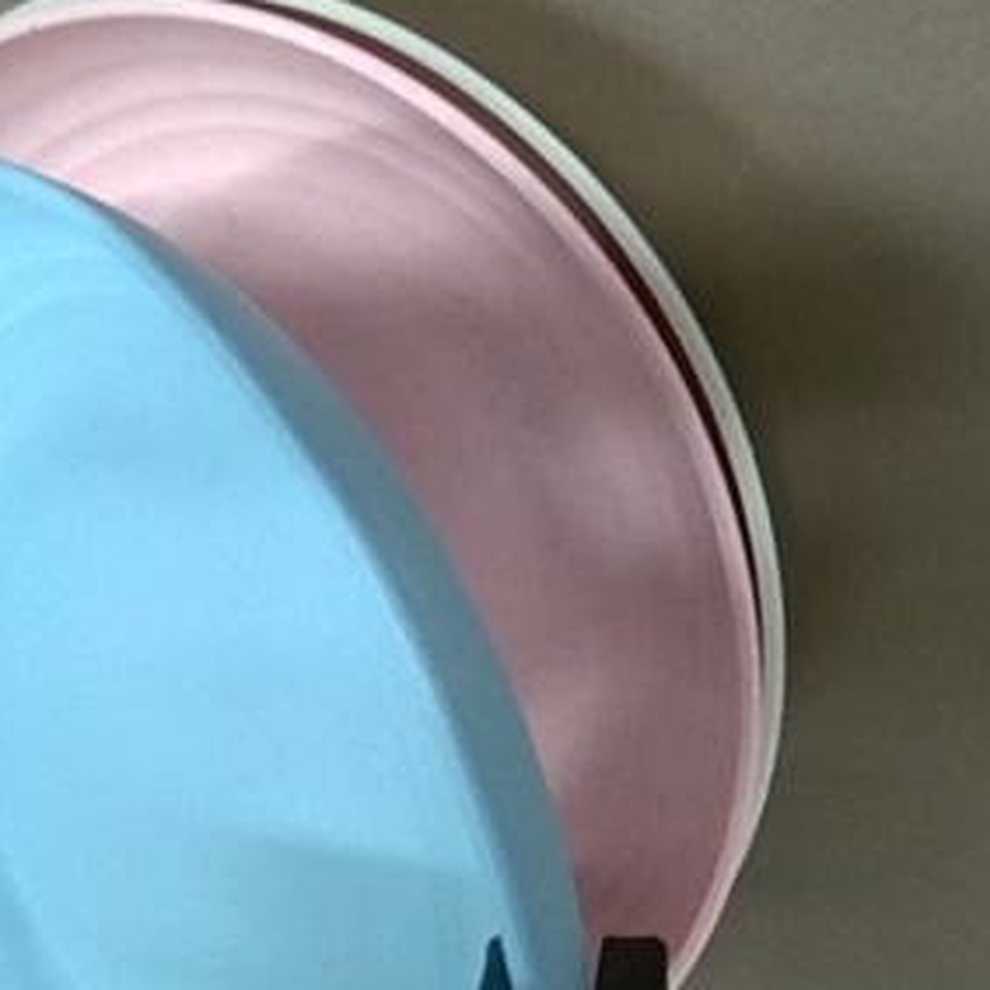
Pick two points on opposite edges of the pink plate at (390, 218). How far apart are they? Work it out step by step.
Actual span ≈ 16.8 cm
Edge pixels: (18, 14), (773, 728)
Span in pixels = sqrt((773 - 18)^2 + (728 - 14)^2) = 1039 px
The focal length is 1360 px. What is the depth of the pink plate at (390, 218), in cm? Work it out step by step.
Depth = focal length * actual span / span in pixels = 1360 * 16.8 / 1039 = 22.0 cm
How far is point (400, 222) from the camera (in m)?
0.217
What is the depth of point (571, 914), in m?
0.138
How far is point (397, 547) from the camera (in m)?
0.139
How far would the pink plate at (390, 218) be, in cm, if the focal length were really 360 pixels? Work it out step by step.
Depth = focal length * actual span / span in pixels = 360 * 16.8 / 1039 = 5.8 cm
